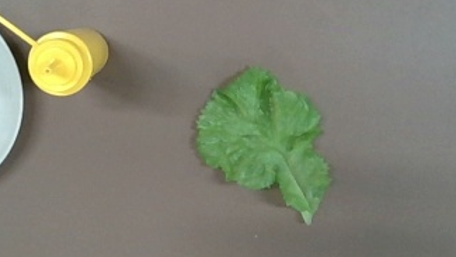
Input: Does the width of the leaf exceed 7 centimetres? Answer yes or no.
Output: Yes
